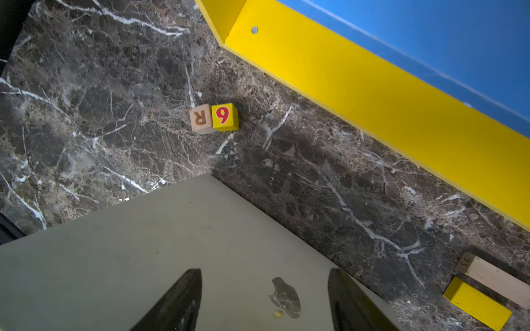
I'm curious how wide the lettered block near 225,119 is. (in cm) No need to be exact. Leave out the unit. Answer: 3
